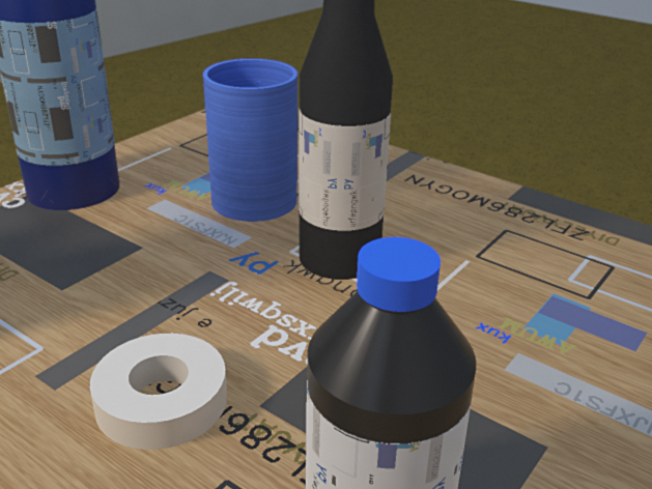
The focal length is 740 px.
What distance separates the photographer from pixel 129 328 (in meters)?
0.469

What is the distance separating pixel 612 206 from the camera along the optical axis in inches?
94.14

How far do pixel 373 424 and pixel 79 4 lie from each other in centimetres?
40.3

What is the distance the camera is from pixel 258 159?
0.561 m

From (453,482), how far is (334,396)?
0.232 feet

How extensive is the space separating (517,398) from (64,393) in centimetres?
25.5

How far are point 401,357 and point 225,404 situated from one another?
17.4cm

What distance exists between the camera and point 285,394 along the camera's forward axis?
421 millimetres

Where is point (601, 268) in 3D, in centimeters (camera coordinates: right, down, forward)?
(20.0, 1.8, 53.9)

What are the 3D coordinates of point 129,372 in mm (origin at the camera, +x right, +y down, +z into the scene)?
(-107, 69, 406)

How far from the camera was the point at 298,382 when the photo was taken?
0.430 m

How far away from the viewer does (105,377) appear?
1.319 ft

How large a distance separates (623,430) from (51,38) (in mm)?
451

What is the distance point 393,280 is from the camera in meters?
0.258

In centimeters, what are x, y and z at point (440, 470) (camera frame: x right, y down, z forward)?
(4.4, 8.8, 28.9)

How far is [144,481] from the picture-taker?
0.367 metres

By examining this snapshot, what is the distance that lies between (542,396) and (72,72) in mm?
396

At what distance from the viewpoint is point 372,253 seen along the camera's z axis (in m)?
0.273
